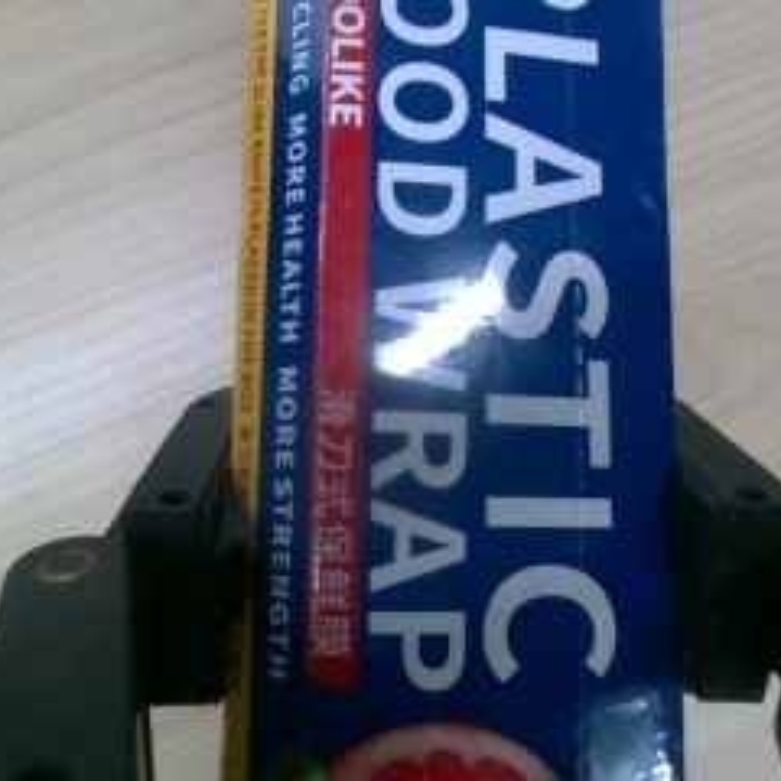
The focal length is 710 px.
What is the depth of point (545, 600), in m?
0.076
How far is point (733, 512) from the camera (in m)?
0.071
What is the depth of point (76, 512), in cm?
18.1
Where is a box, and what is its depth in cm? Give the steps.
Position in the image: (457, 382)
Edges: (235, 390), (671, 390)
Apparent size = 671 - 235 = 436 px
Physical size: about 5.0 cm
Depth = focal length * physical size / apparent size = 710 * 5.0 / 436 = 8.1 cm
